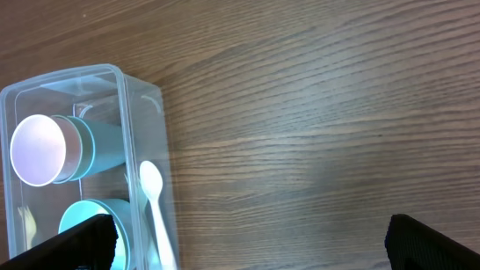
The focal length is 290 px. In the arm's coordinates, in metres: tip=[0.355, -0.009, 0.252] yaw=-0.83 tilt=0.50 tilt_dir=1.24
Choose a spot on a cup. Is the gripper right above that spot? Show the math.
Cup: pixel (45, 148)
Going straight down, the gripper lands at: (303, 157)
Error right in the picture ~ -0.256 m
Error up in the picture ~ 0.013 m
Picture right, in the arm's axes = (cos(yaw), sin(yaw)) = (cos(-0.83), sin(-0.83)) = (0.675, -0.738)
Picture up, in the arm's axes = (-sin(yaw), cos(yaw)) = (0.738, 0.675)
Move = error right * picture right + error up * picture up = -0.256 * (0.675, -0.738) + 0.013 * (0.738, 0.675) = (-0.163, 0.198) m
New position = tip + move = (0.355, -0.009) + (-0.163, 0.198) = (0.192, 0.189) m
Distance to move = sqrt((-0.163)**2 + 0.198**2) = 0.256 m
Lined up (within 0.02 m)? 0.256 >= 0.02, so no
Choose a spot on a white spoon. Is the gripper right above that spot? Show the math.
White spoon: pixel (150, 176)
Going straight down, the gripper lands at: (303, 157)
Error right in the picture ~ -0.198 m
Error up in the picture ~ -0.029 m
Picture right, in the arm's axes = (cos(yaw), sin(yaw)) = (cos(-0.83), sin(-0.83)) = (0.675, -0.738)
Picture up, in the arm's axes = (-sin(yaw), cos(yaw)) = (0.738, 0.675)
Move = error right * picture right + error up * picture up = -0.198 * (0.675, -0.738) + (-0.029) * (0.738, 0.675) = (-0.155, 0.127) m
New position = tip + move = (0.355, -0.009) + (-0.155, 0.127) = (0.200, 0.118) m
Distance to move = sqrt((-0.155)**2 + 0.127**2) = 0.200 m
Lined up (within 0.02 m)? 0.200 >= 0.02, so no
